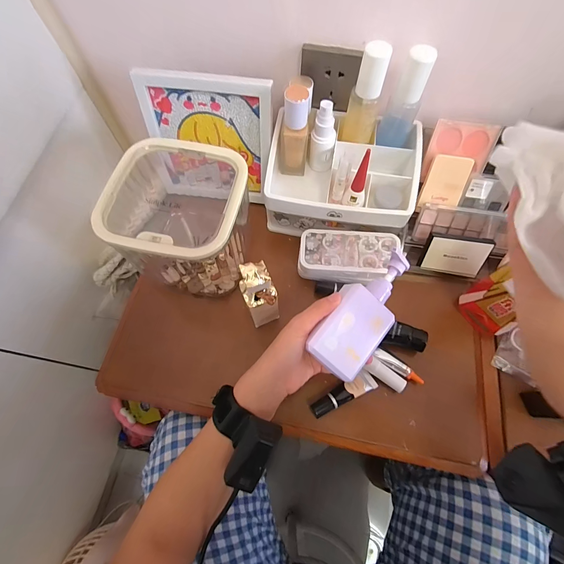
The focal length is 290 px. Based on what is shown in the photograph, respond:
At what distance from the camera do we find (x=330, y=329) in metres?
0.302

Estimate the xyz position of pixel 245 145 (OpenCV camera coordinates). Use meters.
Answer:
(-0.053, -0.197, 0.426)

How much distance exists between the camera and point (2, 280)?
351 millimetres

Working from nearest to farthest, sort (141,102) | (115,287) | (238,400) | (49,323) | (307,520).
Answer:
(238,400), (141,102), (49,323), (115,287), (307,520)

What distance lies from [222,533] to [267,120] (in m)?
0.513

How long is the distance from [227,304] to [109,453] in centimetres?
52.4

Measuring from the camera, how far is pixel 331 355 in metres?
0.300

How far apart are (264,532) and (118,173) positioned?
0.489m

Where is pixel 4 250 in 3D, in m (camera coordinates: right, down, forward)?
(-0.326, -0.038, 0.346)

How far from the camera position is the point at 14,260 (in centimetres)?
36.3

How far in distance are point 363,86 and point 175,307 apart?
370 millimetres

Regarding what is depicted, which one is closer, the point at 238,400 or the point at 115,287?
the point at 238,400

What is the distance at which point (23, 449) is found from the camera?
0.458 metres

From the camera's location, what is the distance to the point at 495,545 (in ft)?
1.042

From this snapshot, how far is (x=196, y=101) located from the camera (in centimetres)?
38.9

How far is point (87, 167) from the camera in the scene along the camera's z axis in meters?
0.487

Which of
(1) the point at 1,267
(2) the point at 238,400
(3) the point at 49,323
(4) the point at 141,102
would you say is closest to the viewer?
(2) the point at 238,400

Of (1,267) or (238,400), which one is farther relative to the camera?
(1,267)

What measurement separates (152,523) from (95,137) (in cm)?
55.0

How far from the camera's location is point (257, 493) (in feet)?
1.305

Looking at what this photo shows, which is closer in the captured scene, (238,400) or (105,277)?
(238,400)

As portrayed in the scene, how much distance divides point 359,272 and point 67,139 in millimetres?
464

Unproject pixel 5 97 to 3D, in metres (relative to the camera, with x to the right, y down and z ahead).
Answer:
(-0.341, -0.228, 0.363)
